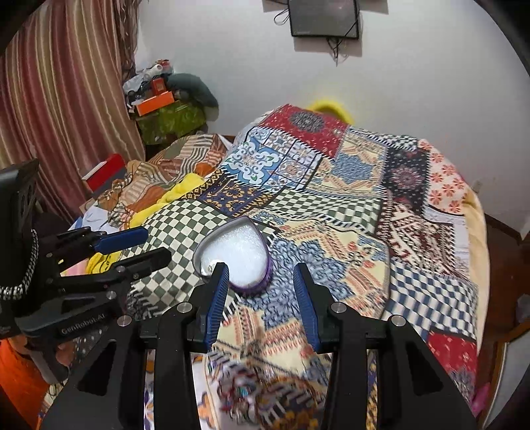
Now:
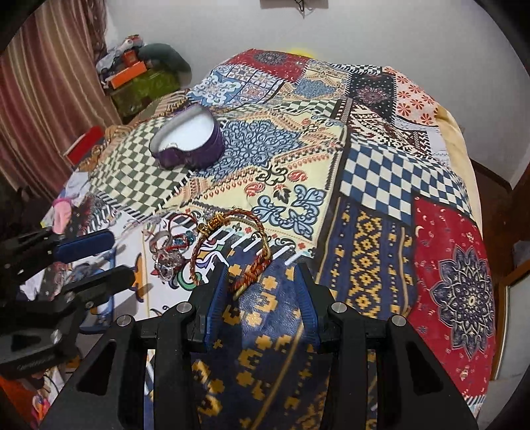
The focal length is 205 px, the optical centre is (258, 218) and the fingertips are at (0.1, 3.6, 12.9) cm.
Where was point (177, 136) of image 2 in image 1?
[223, 253]
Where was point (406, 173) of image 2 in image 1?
[429, 311]
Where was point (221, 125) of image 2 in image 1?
[268, 242]
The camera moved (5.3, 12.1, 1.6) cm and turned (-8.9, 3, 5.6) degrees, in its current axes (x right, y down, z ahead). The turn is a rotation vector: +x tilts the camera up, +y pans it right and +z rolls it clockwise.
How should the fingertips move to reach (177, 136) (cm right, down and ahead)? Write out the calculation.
In image 1: (223, 253)
Lens distortion: too large to triangulate
Depth by eye ≈ 24.8 cm
Right of the camera ≈ -11.0 cm
Down from the camera ≈ -11.2 cm
Offset = (right, down, depth) - fingertips = (-11.0, -11.2, 24.8) - (0.1, 3.6, 12.9) = (-11.1, -14.8, 11.9) cm
If I closed now, would that point be between the fingertips? no
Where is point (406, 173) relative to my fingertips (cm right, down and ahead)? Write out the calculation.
In image 1: (429, 311)
Lens distortion: too large to triangulate
Depth by eye ≈ 18.4 cm
Right of the camera ≈ 16.9 cm
Down from the camera ≈ -5.2 cm
Offset = (right, down, depth) - fingertips = (16.9, -5.2, 18.4) - (0.1, 3.6, 12.9) = (16.8, -8.8, 5.5) cm
If I closed now, would that point be between the fingertips? no
